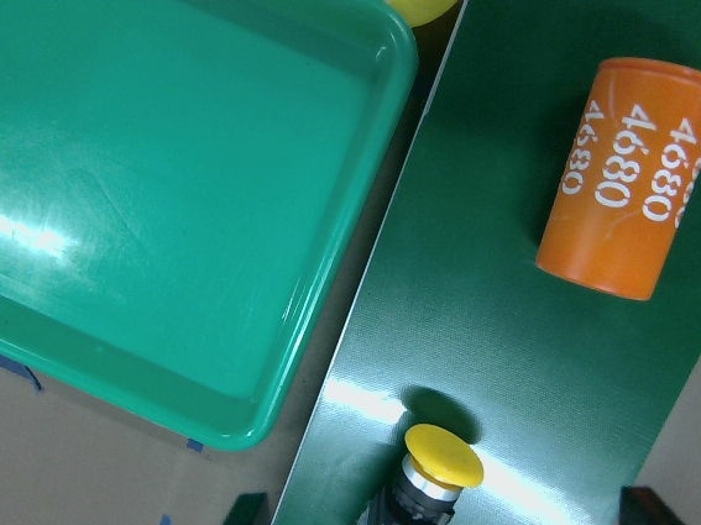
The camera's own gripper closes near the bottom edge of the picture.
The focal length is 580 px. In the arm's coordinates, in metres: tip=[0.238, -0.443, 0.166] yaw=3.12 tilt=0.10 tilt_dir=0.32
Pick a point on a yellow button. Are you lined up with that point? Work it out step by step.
Yellow button: pixel (443, 456)
Where the gripper would land: (446, 389)
Offset right in the picture ≈ 0.000 m
Offset up in the picture ≈ -0.026 m
Picture right, in the arm's axes = (cos(yaw), sin(yaw)) = (cos(3.12), sin(3.12)) = (-1.000, 0.022)
Picture up, in the arm's axes = (-sin(yaw), cos(yaw)) = (-0.022, -1.000)
Move = offset right × picture right + offset up × picture up = 0.000 × (-1.000, 0.022) + (-0.026) × (-0.022, -1.000) = (0.001, 0.026) m
Goal = tip + move = (0.238, -0.443) + (0.001, 0.026) = (0.239, -0.417) m
Distance to move = √(0.001² + 0.026²) = 0.026 m
Lined up (within 0.02 m)? 0.026 ≥ 0.02, so no
